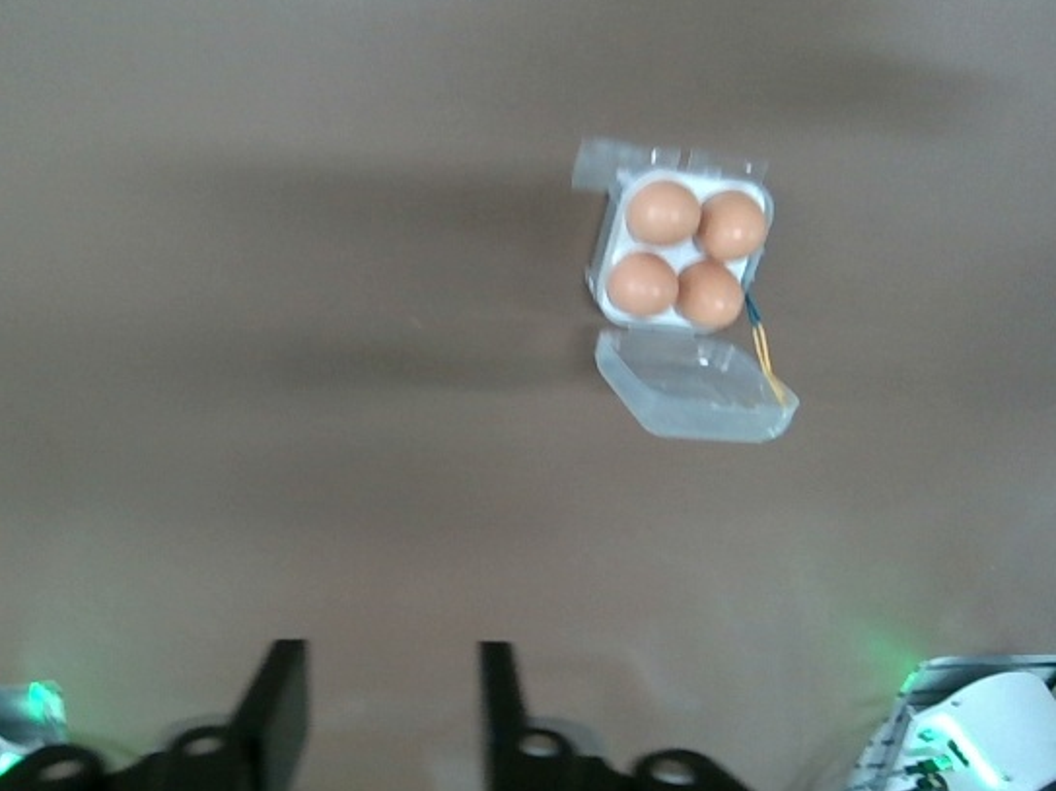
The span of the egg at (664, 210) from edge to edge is 4.2 centimeters.
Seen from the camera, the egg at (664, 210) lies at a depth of 44.8 centimeters.
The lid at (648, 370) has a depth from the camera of 45.9 centimeters.
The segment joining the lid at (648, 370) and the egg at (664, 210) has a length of 9.6 centimeters.
